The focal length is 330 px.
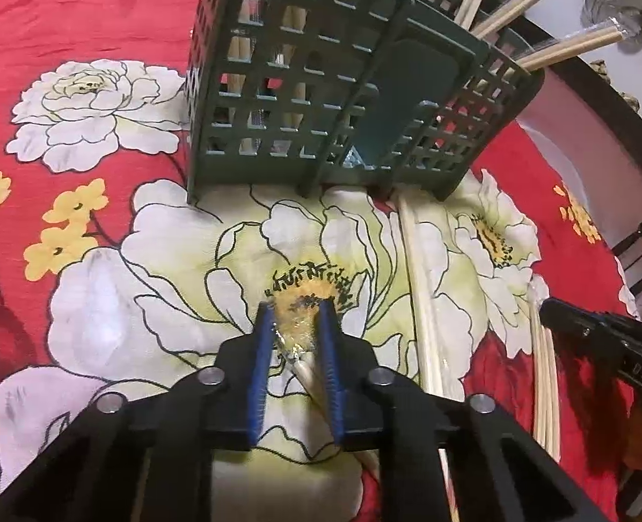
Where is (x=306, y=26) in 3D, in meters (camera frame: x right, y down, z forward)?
(-0.003, -0.076, 0.088)

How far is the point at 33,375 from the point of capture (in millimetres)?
69

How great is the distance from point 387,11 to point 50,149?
0.157 m

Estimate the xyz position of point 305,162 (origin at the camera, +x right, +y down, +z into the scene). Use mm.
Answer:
(-7, -45, 148)

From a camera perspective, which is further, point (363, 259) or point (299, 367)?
point (363, 259)

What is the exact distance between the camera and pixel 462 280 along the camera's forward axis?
0.560 feet

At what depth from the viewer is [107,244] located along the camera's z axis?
4.02 inches

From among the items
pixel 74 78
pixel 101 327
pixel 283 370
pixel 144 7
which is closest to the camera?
pixel 101 327

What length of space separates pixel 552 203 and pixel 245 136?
32.3 centimetres

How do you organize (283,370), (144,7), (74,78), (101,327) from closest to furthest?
1. (101,327)
2. (283,370)
3. (74,78)
4. (144,7)

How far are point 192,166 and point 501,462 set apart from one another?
13.8cm

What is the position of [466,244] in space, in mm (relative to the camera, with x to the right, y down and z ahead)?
(90, -9, 190)

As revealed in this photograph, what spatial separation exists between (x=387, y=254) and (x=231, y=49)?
0.110 m

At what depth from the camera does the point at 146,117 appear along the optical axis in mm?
143

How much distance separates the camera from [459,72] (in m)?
0.123

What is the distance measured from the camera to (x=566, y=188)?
33.2 cm

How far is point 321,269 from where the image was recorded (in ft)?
0.435

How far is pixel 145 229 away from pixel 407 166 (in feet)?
0.458

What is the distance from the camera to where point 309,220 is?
14.3 cm

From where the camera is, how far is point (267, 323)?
106 mm

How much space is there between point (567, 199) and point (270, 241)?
0.373 m

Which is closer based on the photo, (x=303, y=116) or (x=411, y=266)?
(x=303, y=116)

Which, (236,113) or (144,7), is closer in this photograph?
(236,113)
